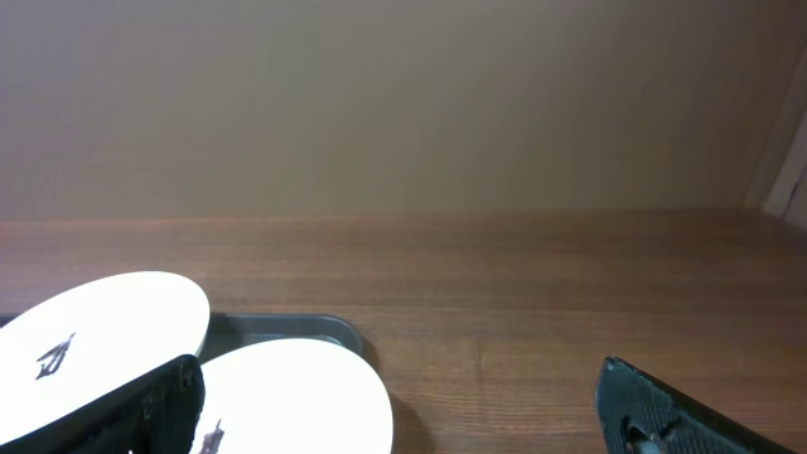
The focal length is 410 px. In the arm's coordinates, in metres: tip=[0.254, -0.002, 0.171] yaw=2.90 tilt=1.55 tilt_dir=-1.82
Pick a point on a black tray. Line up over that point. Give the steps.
Black tray: pixel (236, 329)
Where the gripper would land: below the picture
Error right in the picture ≈ -0.160 m
Error up in the picture ≈ 0.234 m
Picture right, in the arm's axes = (cos(yaw), sin(yaw)) = (cos(2.90), sin(2.90)) = (-0.971, 0.239)
Picture up, in the arm's axes = (-sin(yaw), cos(yaw)) = (-0.239, -0.971)
Move = error right × picture right + error up × picture up = -0.160 × (-0.971, 0.239) + 0.234 × (-0.239, -0.971) = (0.099, -0.265) m
New position = tip + move = (0.254, -0.002) + (0.099, -0.265) = (0.353, -0.267) m
Length of the move = √(0.099² + (-0.265)²) = 0.283 m
Lined up already (within 0.02 m)? 0.283 ≥ 0.02, so no
